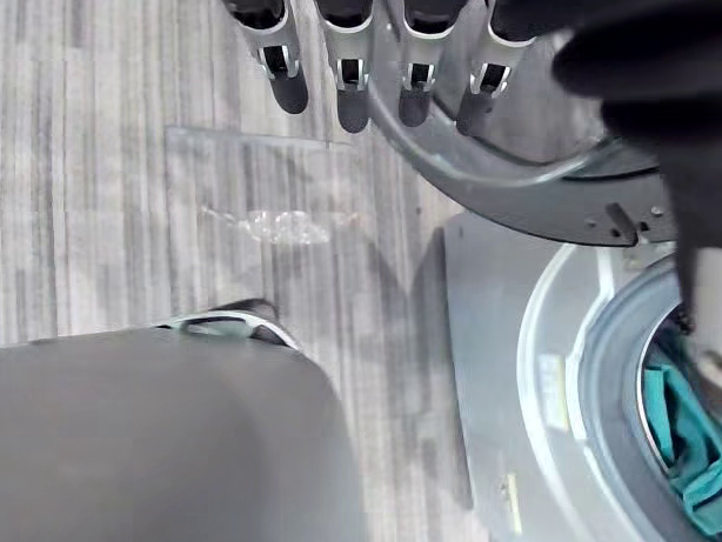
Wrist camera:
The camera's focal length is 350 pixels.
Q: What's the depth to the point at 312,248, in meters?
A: The depth is 0.650 meters.
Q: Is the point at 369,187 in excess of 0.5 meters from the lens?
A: yes
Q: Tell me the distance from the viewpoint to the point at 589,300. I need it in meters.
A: 0.386 meters, roughly.
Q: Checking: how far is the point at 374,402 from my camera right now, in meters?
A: I'd say 0.643 meters.
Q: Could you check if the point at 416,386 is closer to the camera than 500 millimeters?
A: no
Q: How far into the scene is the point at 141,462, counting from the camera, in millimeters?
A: It's about 139 millimeters away.
